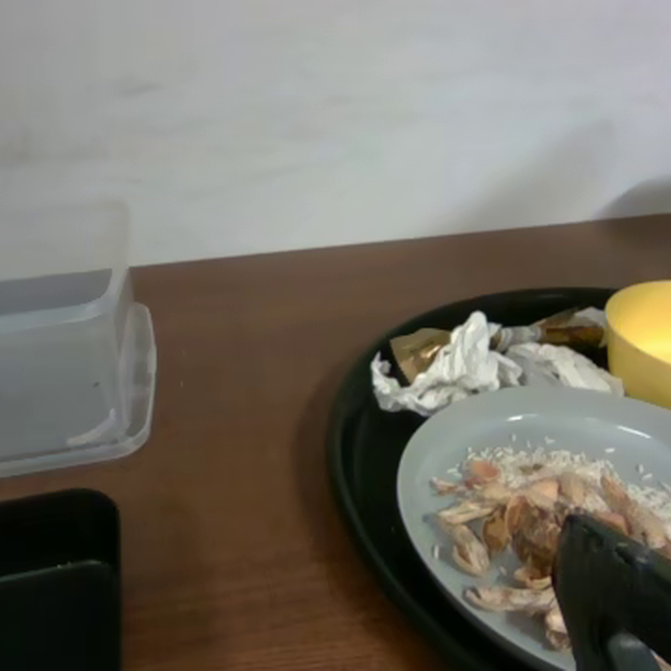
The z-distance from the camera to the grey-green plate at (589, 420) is 35 centimeters.
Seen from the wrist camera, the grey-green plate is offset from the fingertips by 19 centimeters right.
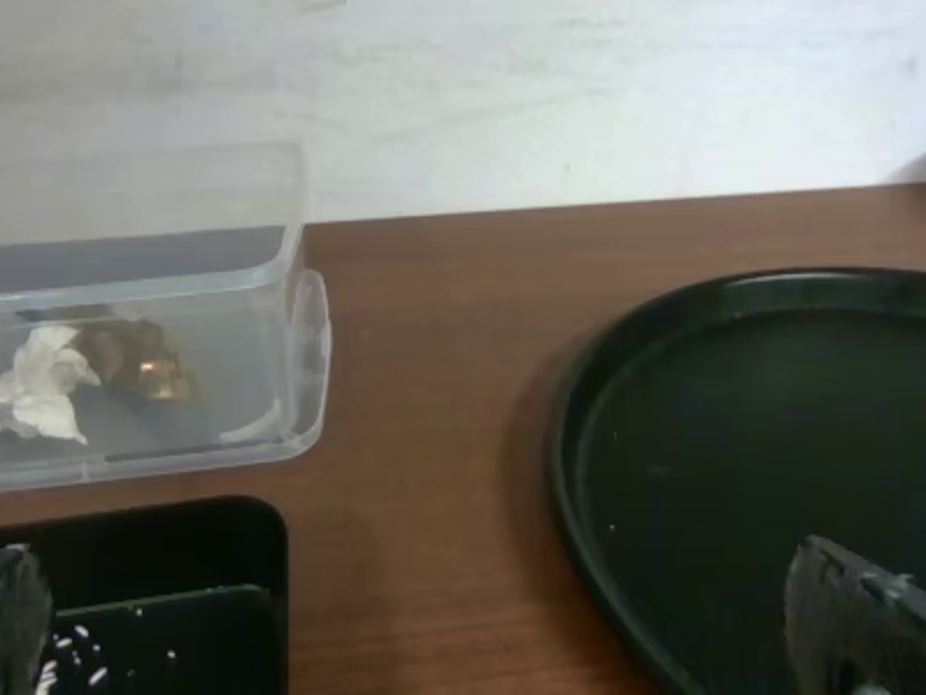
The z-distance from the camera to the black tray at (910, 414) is 37 centimeters.
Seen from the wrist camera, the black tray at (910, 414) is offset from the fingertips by 24 centimeters right.
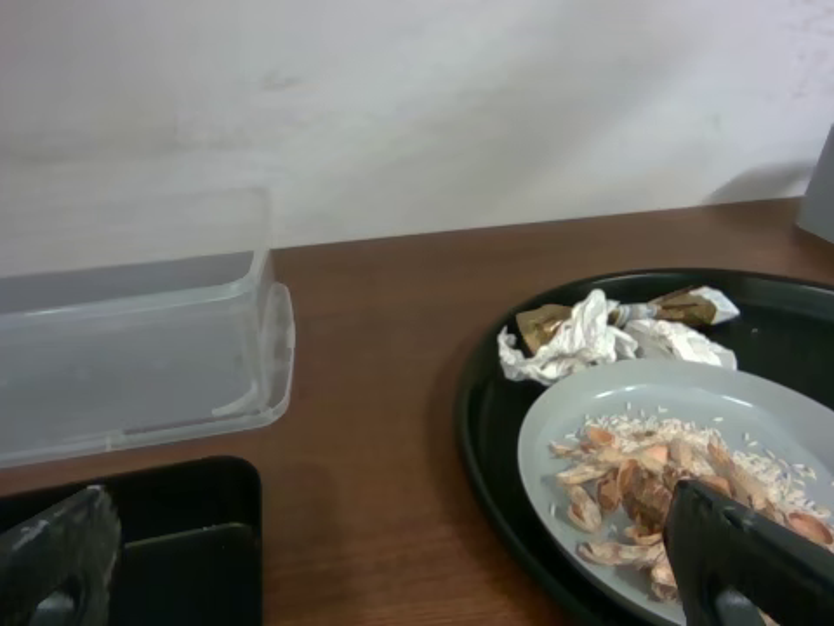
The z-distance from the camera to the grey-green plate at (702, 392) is 35 centimeters.
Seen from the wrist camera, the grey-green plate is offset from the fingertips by 19 centimeters right.
